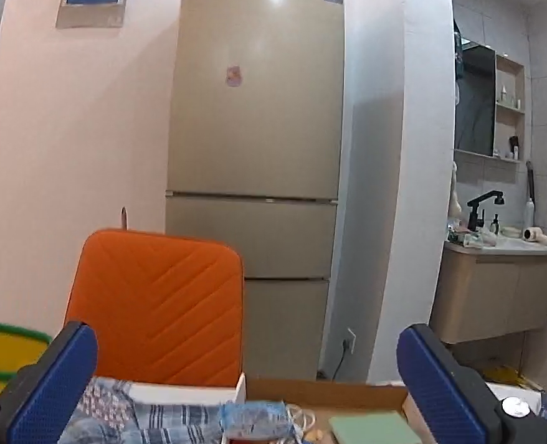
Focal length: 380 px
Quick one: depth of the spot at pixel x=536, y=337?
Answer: ~1.74m.
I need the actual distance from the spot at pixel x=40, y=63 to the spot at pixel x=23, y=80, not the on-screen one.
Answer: ~0.11m.
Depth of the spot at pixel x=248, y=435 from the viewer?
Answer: ~0.36m.
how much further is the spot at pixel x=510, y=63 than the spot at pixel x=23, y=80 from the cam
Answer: ~0.42m.
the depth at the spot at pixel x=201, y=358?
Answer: ~0.67m.
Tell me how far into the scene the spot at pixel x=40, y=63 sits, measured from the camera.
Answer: ~1.34m.
